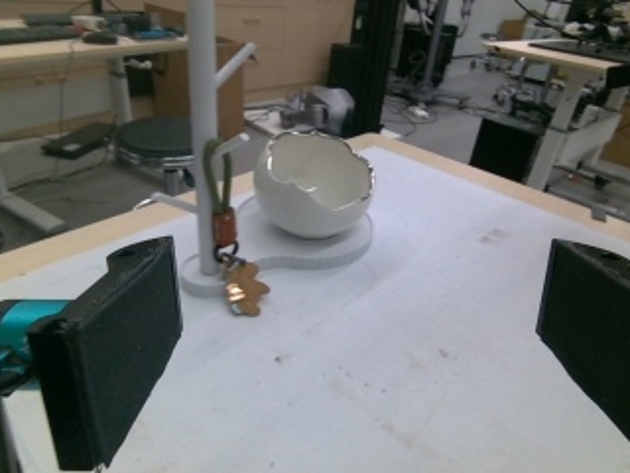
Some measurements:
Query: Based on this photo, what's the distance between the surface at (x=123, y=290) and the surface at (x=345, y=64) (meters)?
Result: Roughly 3.51 metres
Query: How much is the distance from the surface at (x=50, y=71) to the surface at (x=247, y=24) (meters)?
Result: Roughly 1.53 metres
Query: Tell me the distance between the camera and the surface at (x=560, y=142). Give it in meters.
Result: Roughly 2.01 metres
